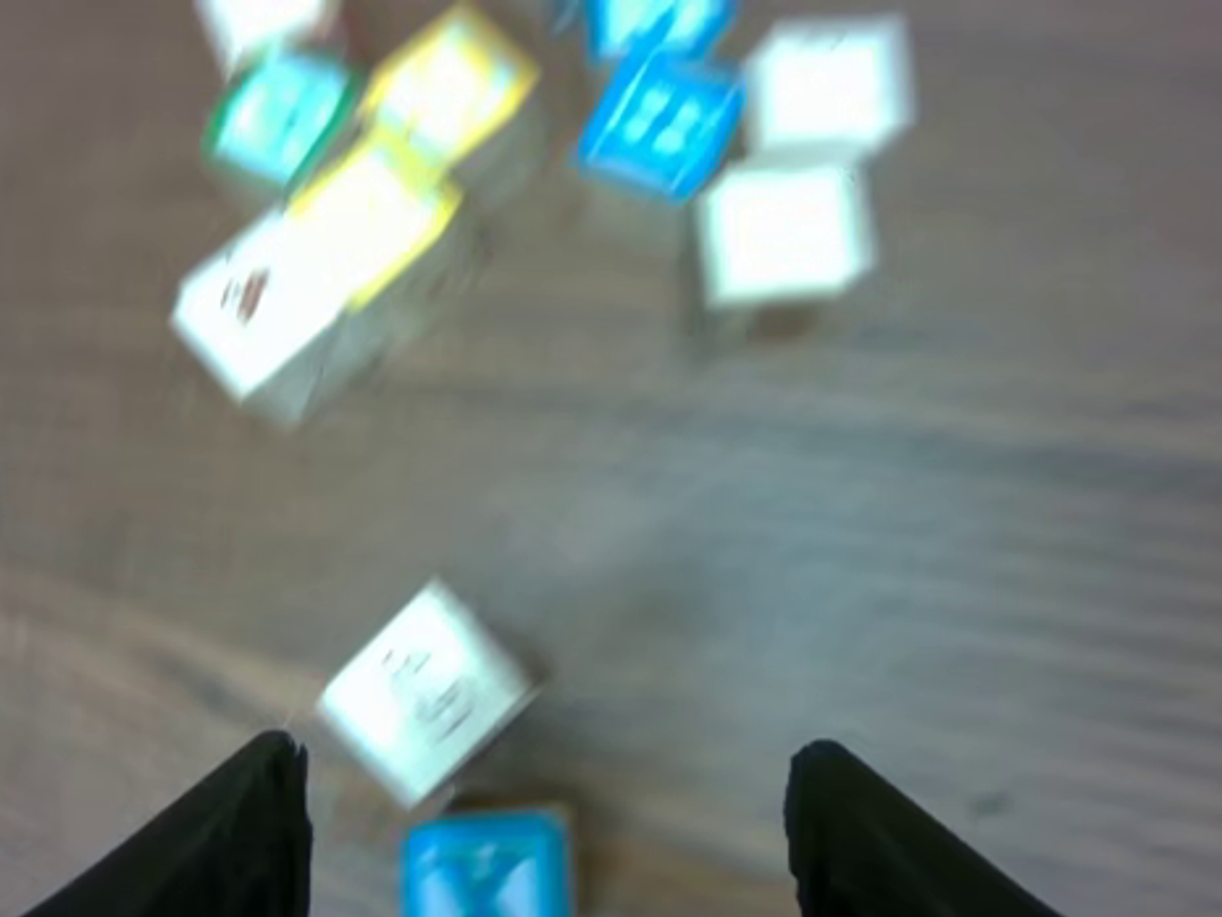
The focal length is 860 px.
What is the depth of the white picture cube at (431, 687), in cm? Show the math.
Actual size: about 3.4 cm
Edge pixels: (359, 755), (488, 635)
Size in pixels = sqrt((488 - 359)^2 + (755 - 635)^2) = 176 px
Distance from the camera = focal length * actual size / size in pixels = 860 * 3.4 / 176 = 16.6 cm
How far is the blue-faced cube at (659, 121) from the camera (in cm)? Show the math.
Actual size: about 3.1 cm
Edge pixels: (602, 101), (726, 145)
Size in pixels = sqrt((726 - 602)^2 + (145 - 101)^2) = 132 px
Distance from the camera = focal length * actual size / size in pixels = 860 * 3.1 / 132 = 20.2 cm
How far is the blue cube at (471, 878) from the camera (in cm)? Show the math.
Actual size: about 3.1 cm
Edge pixels: (406, 878), (568, 878)
Size in pixels = 568 - 406 = 162 px
Distance from the camera = focal length * actual size / size in pixels = 860 * 3.1 / 162 = 16.5 cm
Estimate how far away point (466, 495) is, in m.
0.208
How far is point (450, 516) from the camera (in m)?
0.207
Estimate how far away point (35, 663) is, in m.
0.206
